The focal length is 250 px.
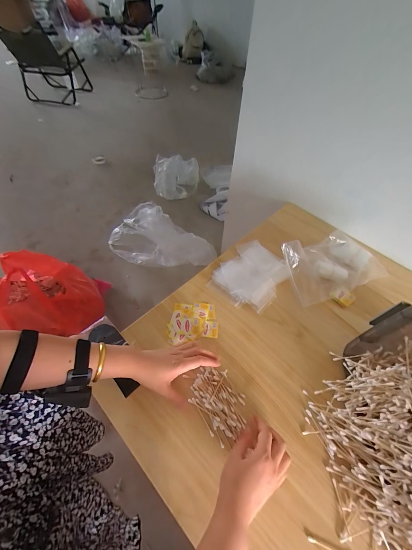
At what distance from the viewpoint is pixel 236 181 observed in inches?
43.66

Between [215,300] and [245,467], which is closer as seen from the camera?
[245,467]

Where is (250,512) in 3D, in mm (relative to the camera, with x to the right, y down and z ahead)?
(58, 313, 322)

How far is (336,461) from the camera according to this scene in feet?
1.382

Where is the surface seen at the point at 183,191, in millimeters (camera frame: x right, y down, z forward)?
(-138, -513, 1514)

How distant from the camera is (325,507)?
0.388 meters

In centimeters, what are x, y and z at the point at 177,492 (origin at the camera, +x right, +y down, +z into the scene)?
(-4.7, 35.1, 39.4)

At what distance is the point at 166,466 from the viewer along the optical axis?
0.412m

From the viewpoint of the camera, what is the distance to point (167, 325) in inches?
22.12

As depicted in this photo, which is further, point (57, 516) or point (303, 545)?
point (57, 516)

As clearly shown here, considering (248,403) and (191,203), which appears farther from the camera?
(191,203)

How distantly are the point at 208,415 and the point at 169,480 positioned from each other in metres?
0.114

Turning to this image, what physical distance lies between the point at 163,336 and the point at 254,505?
31.9 cm

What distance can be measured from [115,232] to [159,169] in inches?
19.24

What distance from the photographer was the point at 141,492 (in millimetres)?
812

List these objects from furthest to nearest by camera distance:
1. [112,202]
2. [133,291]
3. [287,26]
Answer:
[112,202], [133,291], [287,26]

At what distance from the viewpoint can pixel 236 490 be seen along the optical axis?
333mm

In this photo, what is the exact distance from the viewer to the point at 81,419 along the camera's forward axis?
21.73 inches

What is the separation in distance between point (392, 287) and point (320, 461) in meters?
0.472

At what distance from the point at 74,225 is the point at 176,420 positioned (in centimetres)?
139.2

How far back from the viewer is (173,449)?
42.6 centimetres

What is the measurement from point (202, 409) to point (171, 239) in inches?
35.37

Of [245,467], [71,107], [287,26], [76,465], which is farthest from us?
[71,107]
